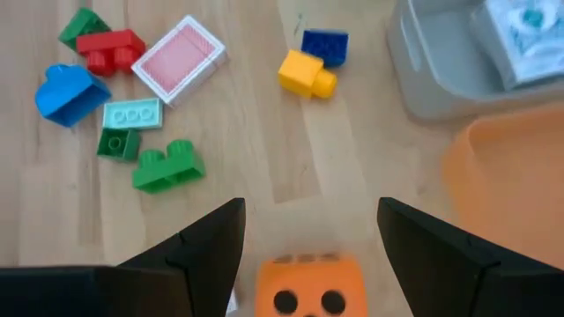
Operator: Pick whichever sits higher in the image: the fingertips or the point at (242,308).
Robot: the fingertips
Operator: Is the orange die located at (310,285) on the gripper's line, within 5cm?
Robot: no
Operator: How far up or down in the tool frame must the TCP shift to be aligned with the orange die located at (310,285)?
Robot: down: 9.4cm
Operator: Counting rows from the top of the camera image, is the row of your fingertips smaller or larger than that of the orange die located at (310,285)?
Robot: smaller
